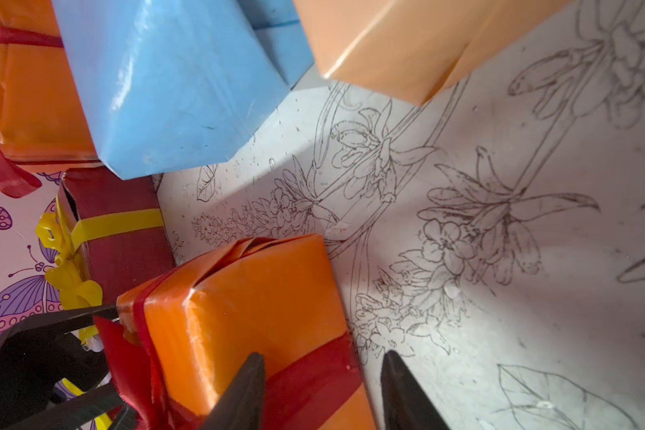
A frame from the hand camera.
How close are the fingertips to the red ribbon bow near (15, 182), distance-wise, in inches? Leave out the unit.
12.1

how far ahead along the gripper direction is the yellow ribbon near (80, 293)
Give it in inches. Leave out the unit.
5.0

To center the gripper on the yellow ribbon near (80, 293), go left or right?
left

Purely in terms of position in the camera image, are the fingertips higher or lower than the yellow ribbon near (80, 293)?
lower

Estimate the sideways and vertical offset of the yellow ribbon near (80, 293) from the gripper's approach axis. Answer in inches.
8.6 left, 3.3 down

